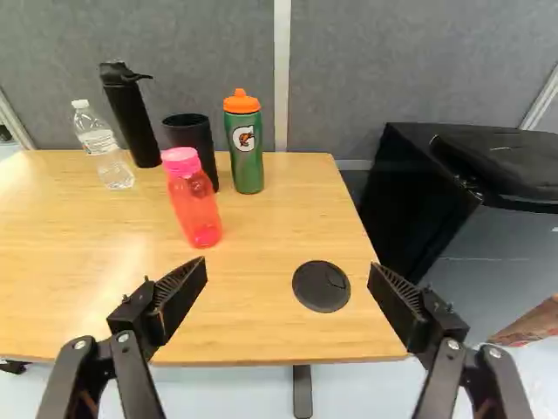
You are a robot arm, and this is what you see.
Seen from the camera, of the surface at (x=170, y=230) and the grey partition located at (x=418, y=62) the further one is the grey partition located at (x=418, y=62).
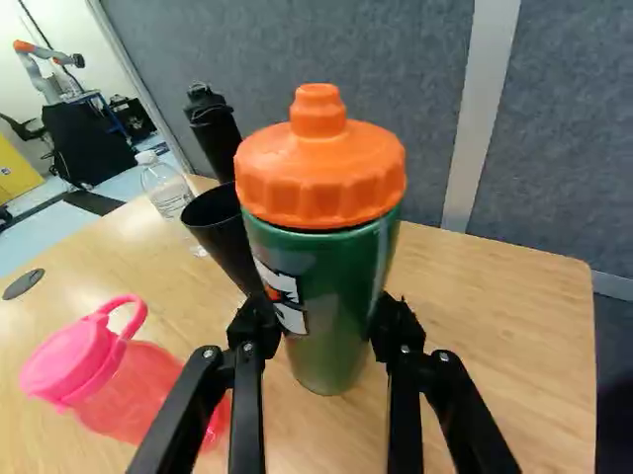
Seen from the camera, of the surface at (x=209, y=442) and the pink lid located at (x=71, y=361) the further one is the surface at (x=209, y=442).
